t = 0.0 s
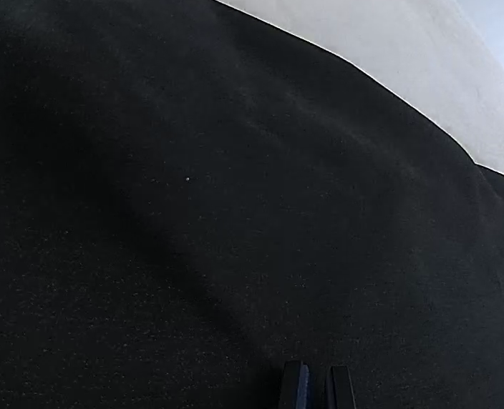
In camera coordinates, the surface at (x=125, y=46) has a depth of 5.7 inches.
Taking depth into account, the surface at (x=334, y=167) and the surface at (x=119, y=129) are 3.5 inches apart.
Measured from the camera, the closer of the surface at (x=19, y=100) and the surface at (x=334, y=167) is the surface at (x=19, y=100).
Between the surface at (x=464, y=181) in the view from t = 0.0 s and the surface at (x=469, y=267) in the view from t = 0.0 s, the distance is 2.3 inches.
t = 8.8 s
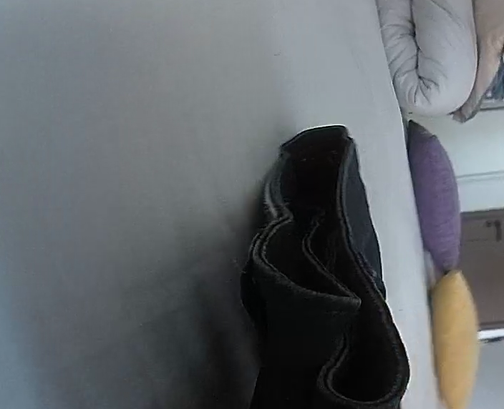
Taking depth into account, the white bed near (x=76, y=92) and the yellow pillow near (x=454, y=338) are 49.1 inches apart.
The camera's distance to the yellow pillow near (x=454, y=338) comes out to 43.9 inches.
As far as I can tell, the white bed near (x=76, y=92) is 4.3 inches from the camera.
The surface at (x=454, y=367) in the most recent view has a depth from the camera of 43.6 inches.
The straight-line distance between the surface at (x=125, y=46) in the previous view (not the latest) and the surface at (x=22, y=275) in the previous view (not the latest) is 3.4 inches.
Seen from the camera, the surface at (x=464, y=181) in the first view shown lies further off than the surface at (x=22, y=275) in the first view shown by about 5.2 inches.
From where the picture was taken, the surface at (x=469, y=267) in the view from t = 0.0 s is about 7.6 inches away.
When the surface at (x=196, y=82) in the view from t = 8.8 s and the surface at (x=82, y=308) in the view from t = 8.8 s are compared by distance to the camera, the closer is the surface at (x=82, y=308) in the view from t = 8.8 s.
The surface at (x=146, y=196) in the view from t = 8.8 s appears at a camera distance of 5.2 inches.
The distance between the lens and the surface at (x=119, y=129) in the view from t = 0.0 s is 4.9 inches.
